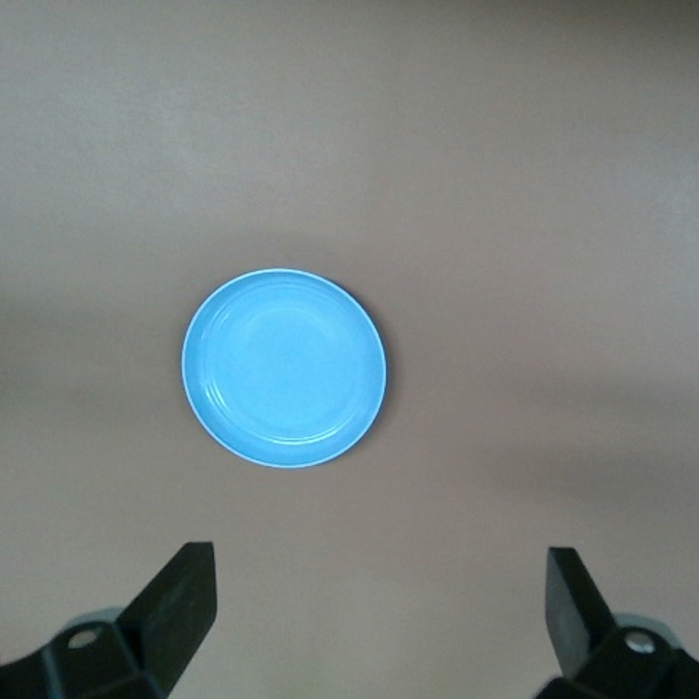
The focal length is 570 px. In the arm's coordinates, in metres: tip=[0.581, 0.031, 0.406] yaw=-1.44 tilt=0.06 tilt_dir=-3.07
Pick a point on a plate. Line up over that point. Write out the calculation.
Plate: at (284, 364)
Going straight down, the gripper lands at: (409, 343)
Gap right in the image ≈ -0.124 m
Gap up in the image ≈ -0.019 m
Image right, in the arm's axes = (cos(yaw), sin(yaw)) = (cos(-1.44), sin(-1.44)) = (0.130, -0.991)
Image up, in the arm's axes = (-sin(yaw), cos(yaw)) = (0.991, 0.130)
Move = gap right * image right + gap up * image up = -0.124 * (0.130, -0.991) + (-0.019) * (0.991, 0.130) = (-0.035, 0.120) m
Target = tip + move = (0.581, 0.031) + (-0.035, 0.120) = (0.546, 0.151) m
Distance to move = sqrt((-0.035)^2 + 0.120^2) = 0.125 m
Lined up before moving (within 0.02 m)? 0.125 >= 0.02, so no
